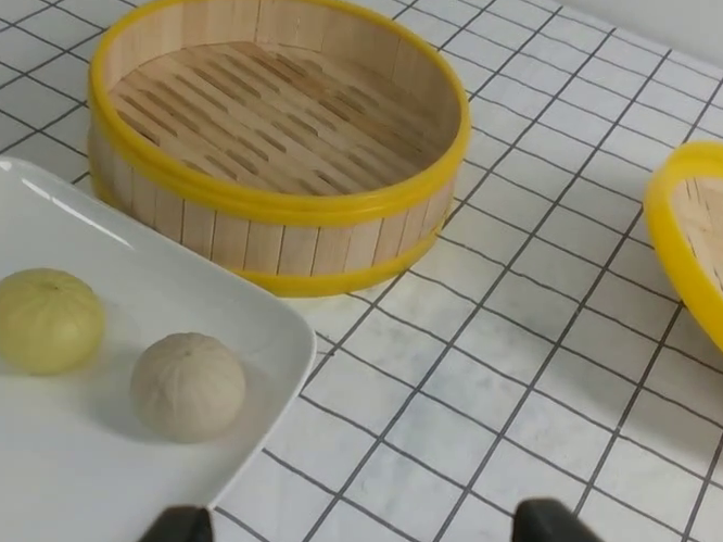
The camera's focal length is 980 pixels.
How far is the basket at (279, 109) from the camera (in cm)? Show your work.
Actual span: about 22.4 cm
Edges: (101, 41), (445, 213)
Apparent span = sqrt((445 - 101)^2 + (213 - 41)^2) = 385 px
Distance from the camera = focal length * actual span / apparent span = 980 * 22.4 / 385 = 57.0 cm
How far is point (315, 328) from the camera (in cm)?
52.6
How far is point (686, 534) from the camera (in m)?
0.461
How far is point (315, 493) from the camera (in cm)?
45.2
